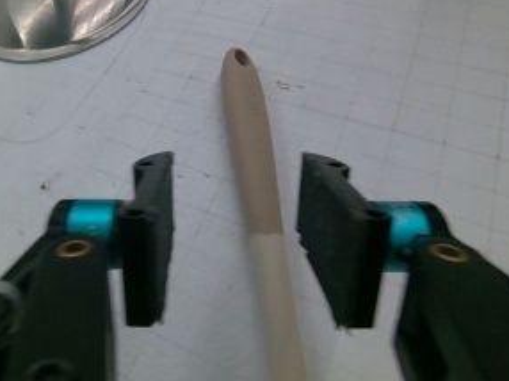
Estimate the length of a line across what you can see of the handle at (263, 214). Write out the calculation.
True size: about 1.6 cm
Edge pixels: (245, 218), (280, 212)
Size in the image = sqrt((280 - 245)^2 + (218 - 212)^2) = 36 px
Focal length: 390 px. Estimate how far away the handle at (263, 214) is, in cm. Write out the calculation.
Distance from the camera = focal length * true size / size in the image = 390 * 1.6 / 36 = 17.3 cm
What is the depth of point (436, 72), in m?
0.218
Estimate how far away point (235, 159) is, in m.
0.196
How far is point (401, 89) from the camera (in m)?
0.214
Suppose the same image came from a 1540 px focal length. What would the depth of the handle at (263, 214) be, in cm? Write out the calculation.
Distance from the camera = focal length * true size / size in the image = 1540 * 1.6 / 36 = 68.4 cm
